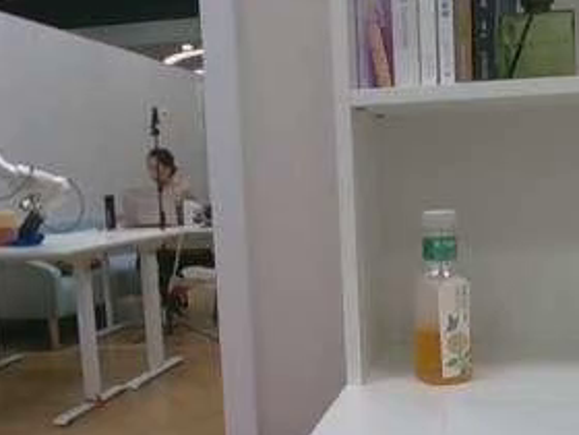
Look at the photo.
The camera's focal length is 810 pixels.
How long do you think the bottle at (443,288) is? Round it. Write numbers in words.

Twenty centimetres.

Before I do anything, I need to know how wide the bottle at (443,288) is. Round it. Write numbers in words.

Six centimetres.

